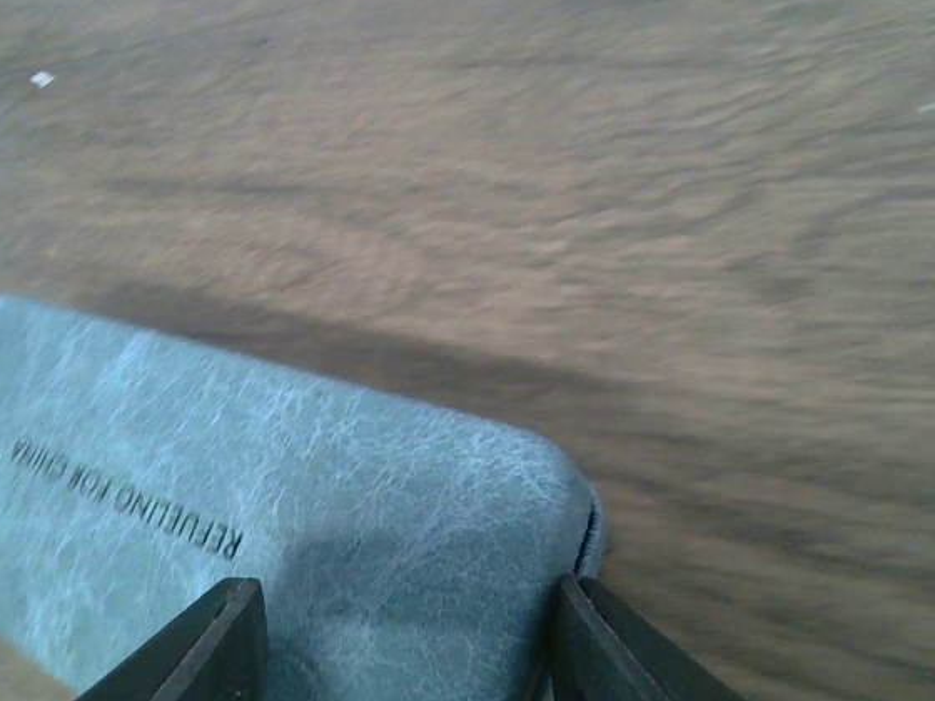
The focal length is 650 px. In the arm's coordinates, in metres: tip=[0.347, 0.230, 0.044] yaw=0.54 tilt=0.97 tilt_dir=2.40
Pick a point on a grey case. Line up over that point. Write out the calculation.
Grey case: pixel (87, 469)
Where the gripper would land: (408, 617)
Gap right in the picture ≈ -0.066 m
Gap up in the picture ≈ 0.029 m
Picture right, in the arm's axes = (cos(yaw), sin(yaw)) = (cos(0.54), sin(0.54)) = (0.858, 0.514)
Picture up, in the arm's axes = (-sin(yaw), cos(yaw)) = (-0.514, 0.858)
Move = gap right * picture right + gap up * picture up = -0.066 * (0.858, 0.514) + 0.029 * (-0.514, 0.858) = (-0.072, -0.009) m
New position = tip + move = (0.347, 0.230) + (-0.072, -0.009) = (0.275, 0.221) m
Distance to move = sqrt((-0.072)^2 + (-0.009)^2) = 0.073 m
Lined up already (within 0.02 m)? 0.073 >= 0.02, so no
